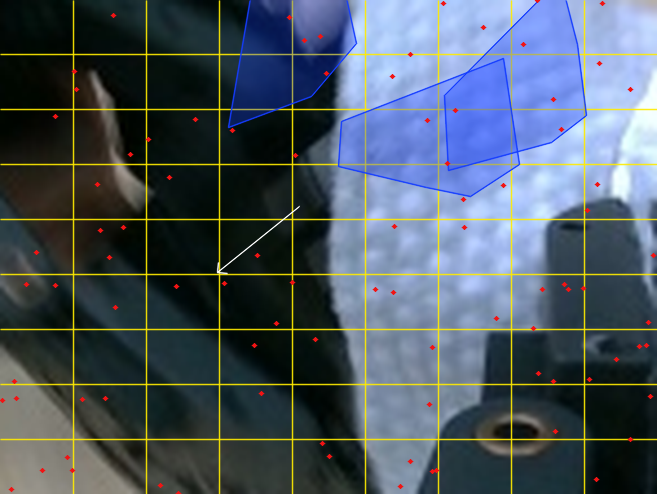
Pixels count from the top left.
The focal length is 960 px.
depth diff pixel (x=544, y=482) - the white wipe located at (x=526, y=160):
-5 cm.
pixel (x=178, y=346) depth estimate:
14 cm.
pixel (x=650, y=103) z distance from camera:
11 cm.
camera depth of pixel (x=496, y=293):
11 cm.
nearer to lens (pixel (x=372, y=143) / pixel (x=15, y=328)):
Pixel (x=372, y=143).
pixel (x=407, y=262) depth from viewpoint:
12 cm.
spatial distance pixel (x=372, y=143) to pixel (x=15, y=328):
6 cm.
